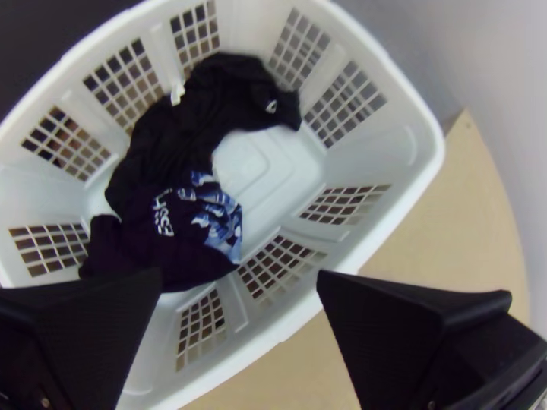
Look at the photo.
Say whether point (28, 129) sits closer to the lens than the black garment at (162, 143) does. yes
